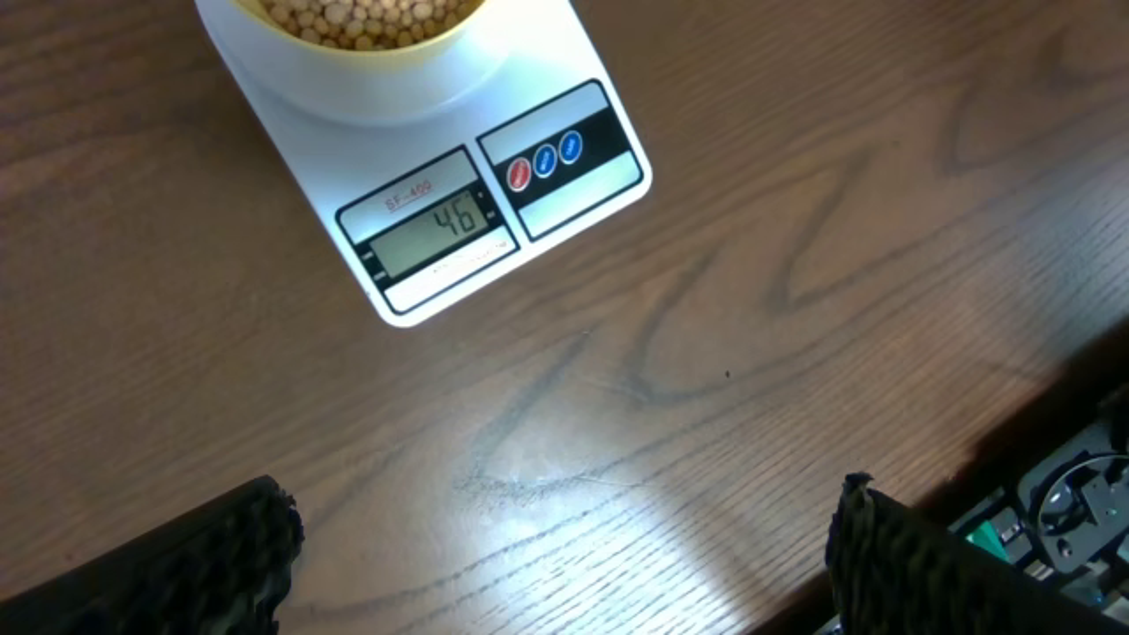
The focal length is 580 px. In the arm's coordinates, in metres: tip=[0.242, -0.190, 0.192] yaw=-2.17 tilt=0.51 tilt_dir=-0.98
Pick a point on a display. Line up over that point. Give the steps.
Display: pixel (452, 221)
Where the gripper would land: (486, 389)
Gap right in the picture ≈ -0.018 m
Gap up in the picture ≈ 0.082 m
Picture right, in the arm's axes = (cos(yaw), sin(yaw)) = (cos(-2.17), sin(-2.17)) = (-0.564, -0.826)
Picture up, in the arm's axes = (-sin(yaw), cos(yaw)) = (0.826, -0.564)
Move = gap right × picture right + gap up × picture up = -0.018 × (-0.564, -0.826) + 0.082 × (0.826, -0.564) = (0.078, -0.031) m
New position = tip + move = (0.242, -0.190) + (0.078, -0.031) = (0.320, -0.221) m
Distance to move = √(0.078² + (-0.031)²) = 0.084 m
Lined up to begin with (within 0.02 m)? 0.084 ≥ 0.02, so no
